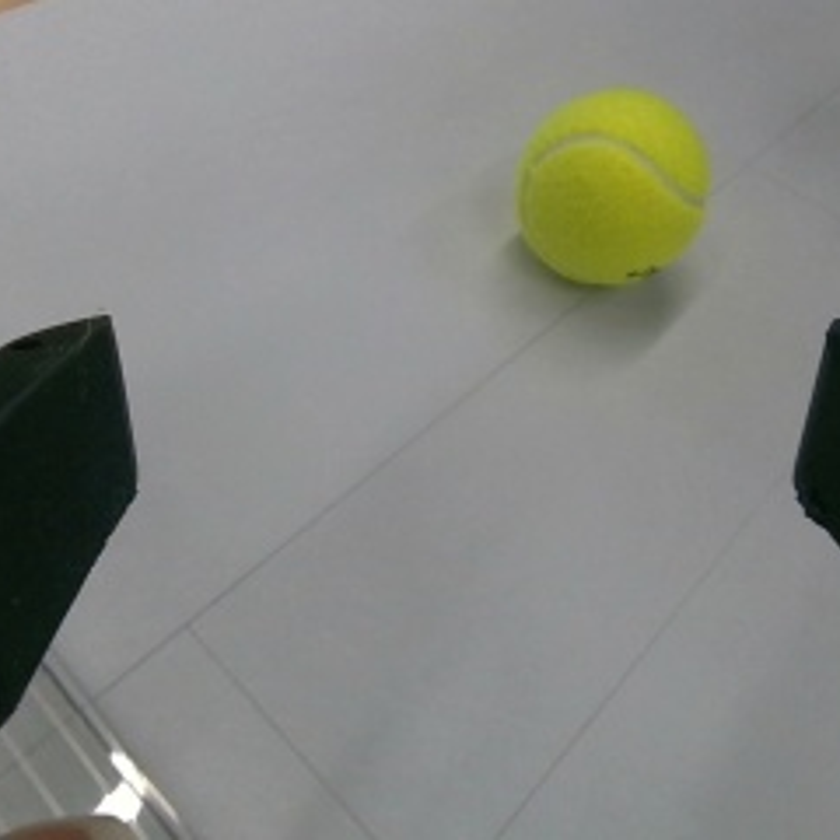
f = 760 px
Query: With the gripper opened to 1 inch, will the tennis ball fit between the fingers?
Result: No.
